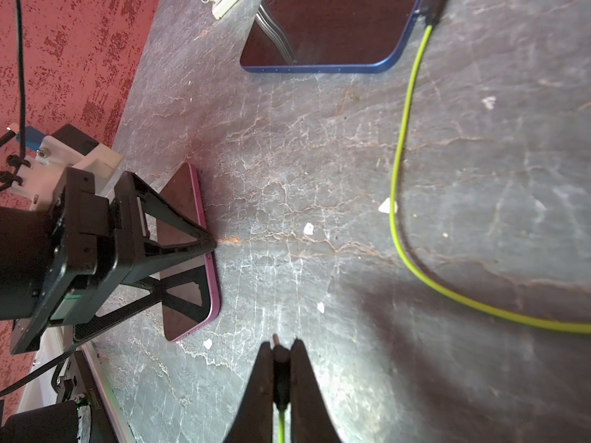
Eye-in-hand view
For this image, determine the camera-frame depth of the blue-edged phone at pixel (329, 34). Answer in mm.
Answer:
171mm
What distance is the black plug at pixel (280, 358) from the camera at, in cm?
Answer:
8.5cm
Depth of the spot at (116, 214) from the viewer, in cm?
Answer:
13.9cm
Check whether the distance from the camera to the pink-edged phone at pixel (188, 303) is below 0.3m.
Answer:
yes
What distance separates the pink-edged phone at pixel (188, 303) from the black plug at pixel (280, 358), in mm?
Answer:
145mm
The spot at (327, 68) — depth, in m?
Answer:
0.170m
